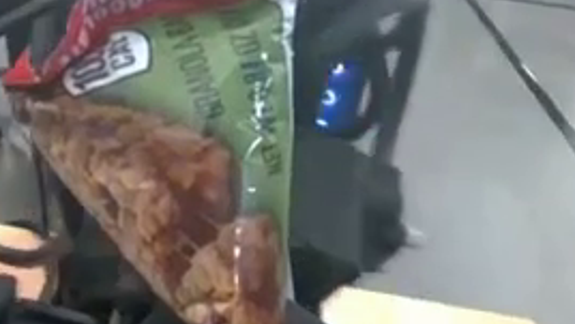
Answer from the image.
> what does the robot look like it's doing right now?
It seems to be holding or moving a packaged snack above a tiled surface.
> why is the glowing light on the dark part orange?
It isn't, it's blue.
> How far back from the granola bar seen at (181, 129) is pixel (477, 234) along the optical axis, in inches?
roughly 95.1 in
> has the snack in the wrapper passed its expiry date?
Can't tell, no expiry date is readable in the photo.
